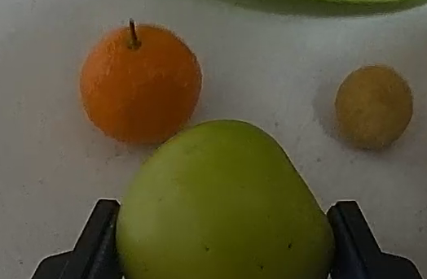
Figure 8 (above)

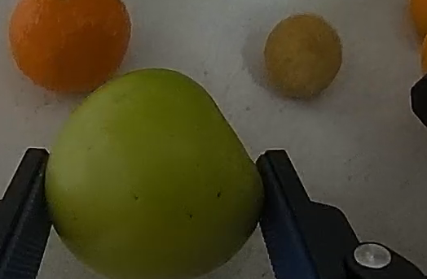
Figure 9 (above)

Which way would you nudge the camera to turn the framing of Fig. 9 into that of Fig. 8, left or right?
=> left
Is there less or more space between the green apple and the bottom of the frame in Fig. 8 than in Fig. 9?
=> less
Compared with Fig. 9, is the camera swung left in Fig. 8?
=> yes
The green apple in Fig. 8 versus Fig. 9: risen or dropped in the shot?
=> dropped
